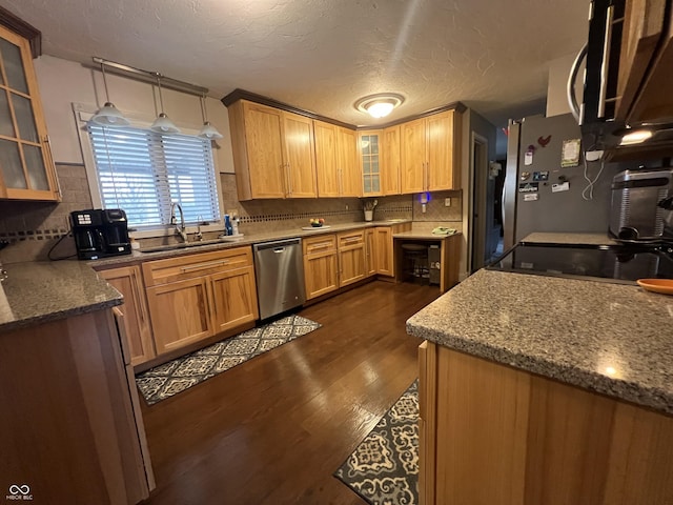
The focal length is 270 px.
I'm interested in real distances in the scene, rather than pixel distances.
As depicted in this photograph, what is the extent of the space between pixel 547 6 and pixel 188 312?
3318mm

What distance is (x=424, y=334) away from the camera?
61 cm

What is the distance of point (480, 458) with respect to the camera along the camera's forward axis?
0.60 m

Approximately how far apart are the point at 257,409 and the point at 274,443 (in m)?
0.29

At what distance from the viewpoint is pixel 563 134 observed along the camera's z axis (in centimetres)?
212

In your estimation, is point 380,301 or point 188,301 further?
point 380,301

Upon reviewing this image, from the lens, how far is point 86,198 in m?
2.17

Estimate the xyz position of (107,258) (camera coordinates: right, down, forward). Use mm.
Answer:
(-1607, 41, 1915)

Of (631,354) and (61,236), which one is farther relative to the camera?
(61,236)

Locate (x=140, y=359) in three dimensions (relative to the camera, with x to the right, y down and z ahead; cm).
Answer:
(-142, 77, 197)

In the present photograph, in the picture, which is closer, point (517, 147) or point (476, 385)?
point (476, 385)

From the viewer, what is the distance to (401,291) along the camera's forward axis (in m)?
3.61

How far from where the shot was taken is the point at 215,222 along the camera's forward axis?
292 cm

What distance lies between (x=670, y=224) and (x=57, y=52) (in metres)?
3.89

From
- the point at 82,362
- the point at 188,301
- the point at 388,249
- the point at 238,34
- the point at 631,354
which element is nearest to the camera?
the point at 631,354

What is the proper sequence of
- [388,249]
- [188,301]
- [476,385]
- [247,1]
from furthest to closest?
[388,249] > [188,301] > [247,1] > [476,385]

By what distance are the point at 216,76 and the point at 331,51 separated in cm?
107

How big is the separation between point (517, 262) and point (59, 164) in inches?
122

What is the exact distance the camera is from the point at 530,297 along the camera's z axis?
0.75 metres

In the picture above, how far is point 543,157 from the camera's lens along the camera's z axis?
2.21 meters

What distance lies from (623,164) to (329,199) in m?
3.13

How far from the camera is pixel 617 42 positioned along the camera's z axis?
2.08 feet

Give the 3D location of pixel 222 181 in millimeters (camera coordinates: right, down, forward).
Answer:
(-1239, -771, 2959)
